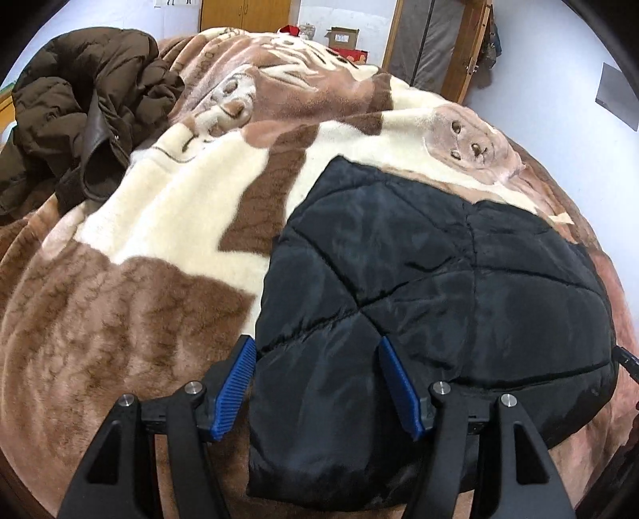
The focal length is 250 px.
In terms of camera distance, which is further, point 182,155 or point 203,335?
point 182,155

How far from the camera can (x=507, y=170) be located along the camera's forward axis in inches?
18.99

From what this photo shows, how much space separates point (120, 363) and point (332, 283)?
0.184 meters

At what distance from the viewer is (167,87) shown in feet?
1.014

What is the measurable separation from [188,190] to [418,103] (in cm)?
48.7

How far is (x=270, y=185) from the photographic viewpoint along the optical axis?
29.9cm

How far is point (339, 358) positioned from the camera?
11.6cm

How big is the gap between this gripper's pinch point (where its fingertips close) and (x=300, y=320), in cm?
1.3

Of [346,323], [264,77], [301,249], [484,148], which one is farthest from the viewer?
[484,148]

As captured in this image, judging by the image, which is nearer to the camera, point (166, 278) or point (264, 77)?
point (166, 278)

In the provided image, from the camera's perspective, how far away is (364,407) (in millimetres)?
101

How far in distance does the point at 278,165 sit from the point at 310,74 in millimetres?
308

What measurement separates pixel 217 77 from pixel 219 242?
46.0cm

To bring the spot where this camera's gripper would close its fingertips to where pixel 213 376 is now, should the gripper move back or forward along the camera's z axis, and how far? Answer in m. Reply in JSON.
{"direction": "back", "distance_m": 0.048}

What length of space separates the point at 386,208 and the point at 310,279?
0.078 m

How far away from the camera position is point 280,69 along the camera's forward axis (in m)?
0.388

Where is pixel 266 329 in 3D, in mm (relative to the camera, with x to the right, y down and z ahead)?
(-28, 31, 134)

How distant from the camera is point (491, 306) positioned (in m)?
0.125

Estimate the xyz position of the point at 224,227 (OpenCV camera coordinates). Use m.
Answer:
(-0.098, -0.051, 0.248)

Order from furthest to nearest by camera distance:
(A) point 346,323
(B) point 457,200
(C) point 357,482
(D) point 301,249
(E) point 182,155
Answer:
(E) point 182,155
(B) point 457,200
(D) point 301,249
(A) point 346,323
(C) point 357,482

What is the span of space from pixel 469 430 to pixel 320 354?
79mm

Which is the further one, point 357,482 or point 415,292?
point 415,292

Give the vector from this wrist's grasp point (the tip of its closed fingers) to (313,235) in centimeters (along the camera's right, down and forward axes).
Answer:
(-0.1, -6.0, 3.1)

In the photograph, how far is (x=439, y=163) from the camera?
42.3 centimetres

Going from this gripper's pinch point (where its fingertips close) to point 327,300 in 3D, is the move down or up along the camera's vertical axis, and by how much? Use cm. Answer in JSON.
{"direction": "up", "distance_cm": 2.1}

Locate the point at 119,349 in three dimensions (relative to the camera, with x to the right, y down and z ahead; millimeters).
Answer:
(-167, 64, 152)

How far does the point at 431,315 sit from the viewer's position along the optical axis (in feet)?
0.404
